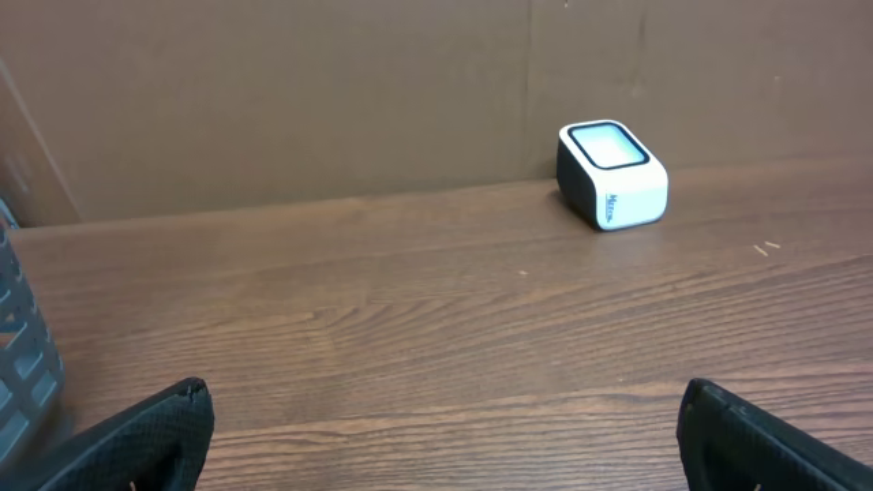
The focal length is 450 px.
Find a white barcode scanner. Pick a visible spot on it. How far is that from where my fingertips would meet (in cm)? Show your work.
Where the fingertips would meet: at (433, 404), depth: about 9.5 cm
White barcode scanner: at (610, 171), depth: about 47.4 cm
Forward = object depth - fingertip depth = 47.4 - 9.5 = 37.9 cm
Right of the fingertips: about 18.6 cm
Down from the fingertips: about -11.5 cm
Total distance = sqrt(forward^2 + right^2 + down^2) = sqrt(37.9^2 + 18.6^2 + (-11.5)^2) = 43.8 cm
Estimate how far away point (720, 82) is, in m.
0.59
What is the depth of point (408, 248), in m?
0.49
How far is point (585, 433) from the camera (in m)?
0.28
